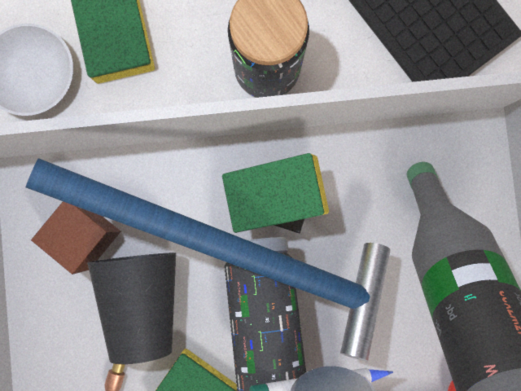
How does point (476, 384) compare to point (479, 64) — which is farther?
point (479, 64)

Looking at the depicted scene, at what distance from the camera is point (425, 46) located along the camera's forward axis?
58.9 centimetres

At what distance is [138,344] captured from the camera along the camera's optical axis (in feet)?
1.670

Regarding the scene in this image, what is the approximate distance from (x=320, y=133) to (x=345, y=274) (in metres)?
0.161

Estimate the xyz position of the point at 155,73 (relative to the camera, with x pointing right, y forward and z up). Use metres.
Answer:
(-0.121, 0.606, 0.140)

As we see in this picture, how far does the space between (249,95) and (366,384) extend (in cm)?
33.2

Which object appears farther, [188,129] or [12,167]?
[12,167]

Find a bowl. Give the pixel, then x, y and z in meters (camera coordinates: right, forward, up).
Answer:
(32, 69), at (-0.259, 0.602, 0.143)

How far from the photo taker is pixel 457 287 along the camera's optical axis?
0.427 m

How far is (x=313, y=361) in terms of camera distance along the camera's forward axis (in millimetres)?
584

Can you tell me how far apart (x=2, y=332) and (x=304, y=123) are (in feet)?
1.311

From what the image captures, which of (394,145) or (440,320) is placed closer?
(440,320)

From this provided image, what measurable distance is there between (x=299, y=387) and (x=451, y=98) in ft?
1.022

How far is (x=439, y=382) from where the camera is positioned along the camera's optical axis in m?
0.582

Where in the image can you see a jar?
(264, 324)

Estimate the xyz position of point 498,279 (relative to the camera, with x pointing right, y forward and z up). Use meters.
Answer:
(0.191, 0.423, -0.068)

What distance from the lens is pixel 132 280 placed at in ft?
1.654

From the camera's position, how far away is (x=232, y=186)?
517 millimetres

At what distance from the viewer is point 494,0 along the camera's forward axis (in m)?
0.595
